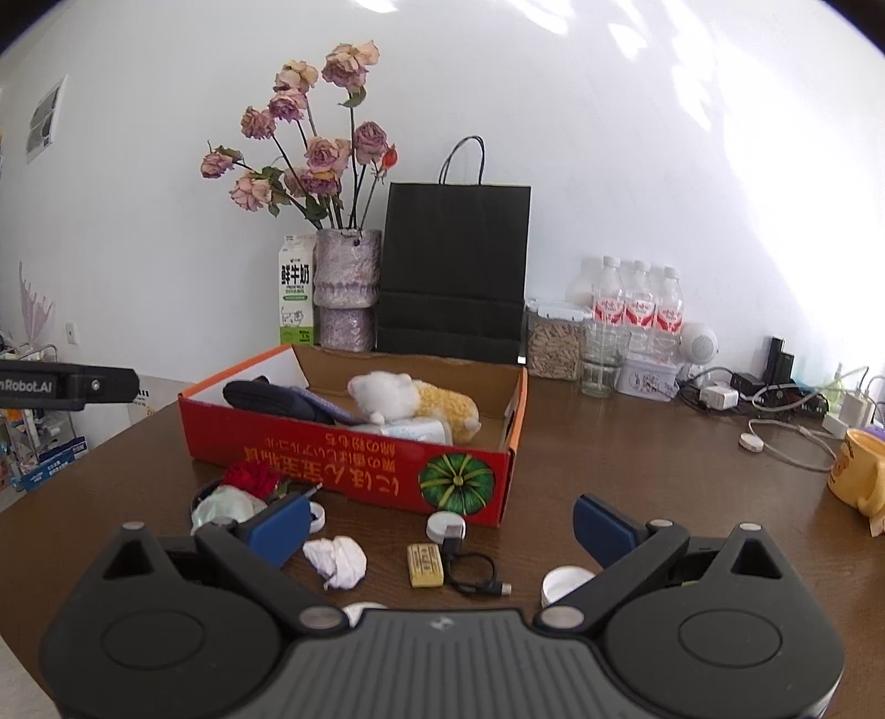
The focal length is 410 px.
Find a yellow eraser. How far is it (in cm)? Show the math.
Pixel: (425, 564)
Edge pixels: (407, 567), (442, 563)
Span in pixels = sqrt((442 - 407)^2 + (567 - 563)^2) = 35 px
Actual span: about 2.4 cm
Distance = focal length * actual span / span in pixels = 410 * 2.4 / 35 = 28.1 cm
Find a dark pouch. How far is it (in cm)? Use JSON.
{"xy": [271, 401], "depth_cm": 32.2}
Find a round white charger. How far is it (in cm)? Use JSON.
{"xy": [445, 526], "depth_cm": 30.5}
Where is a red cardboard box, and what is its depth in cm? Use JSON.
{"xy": [354, 470], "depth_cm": 32.7}
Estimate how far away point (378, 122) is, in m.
0.697
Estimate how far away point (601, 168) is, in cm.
65.1
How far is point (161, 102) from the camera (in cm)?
73.9
